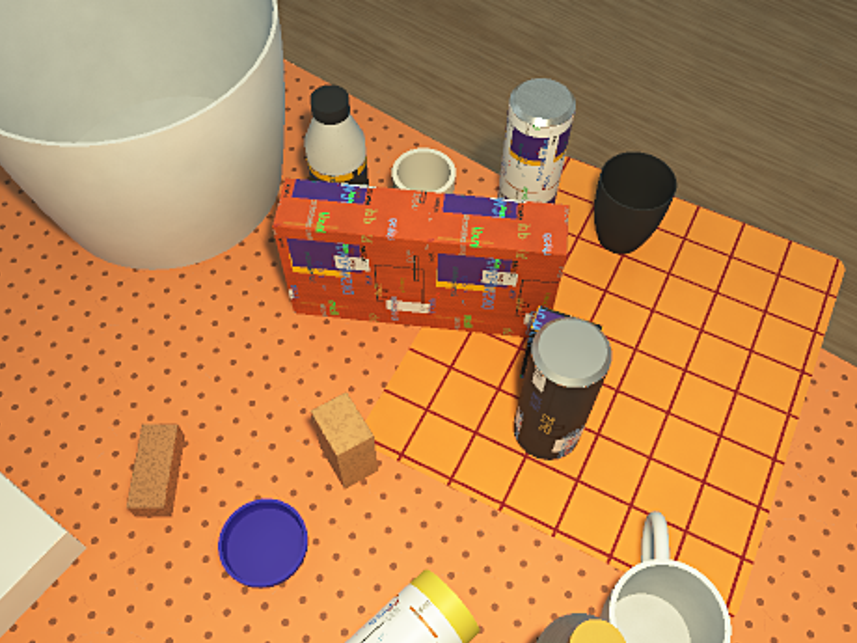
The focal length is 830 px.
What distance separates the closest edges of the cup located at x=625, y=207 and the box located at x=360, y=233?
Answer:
6.3 cm
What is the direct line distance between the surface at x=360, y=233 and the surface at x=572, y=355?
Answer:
17.9 cm
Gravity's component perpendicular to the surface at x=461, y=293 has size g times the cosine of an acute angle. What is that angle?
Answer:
90 deg
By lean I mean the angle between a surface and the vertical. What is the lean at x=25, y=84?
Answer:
8 deg
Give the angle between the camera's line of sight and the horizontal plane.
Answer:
59 deg
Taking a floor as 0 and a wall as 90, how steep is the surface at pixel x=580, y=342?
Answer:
0 deg
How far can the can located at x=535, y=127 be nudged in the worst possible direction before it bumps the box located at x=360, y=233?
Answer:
7.0 cm
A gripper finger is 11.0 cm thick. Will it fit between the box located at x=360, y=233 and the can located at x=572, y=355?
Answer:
no
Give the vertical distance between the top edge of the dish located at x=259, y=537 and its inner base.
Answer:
1.1 cm
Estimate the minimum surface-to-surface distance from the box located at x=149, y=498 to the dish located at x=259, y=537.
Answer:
4.4 cm
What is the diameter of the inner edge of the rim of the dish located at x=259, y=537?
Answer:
5.9 cm
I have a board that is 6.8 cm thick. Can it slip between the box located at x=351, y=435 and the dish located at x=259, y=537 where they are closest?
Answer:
no
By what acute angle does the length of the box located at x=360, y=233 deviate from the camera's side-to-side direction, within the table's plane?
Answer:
7 deg
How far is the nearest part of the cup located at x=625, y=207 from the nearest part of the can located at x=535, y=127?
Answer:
3.3 cm
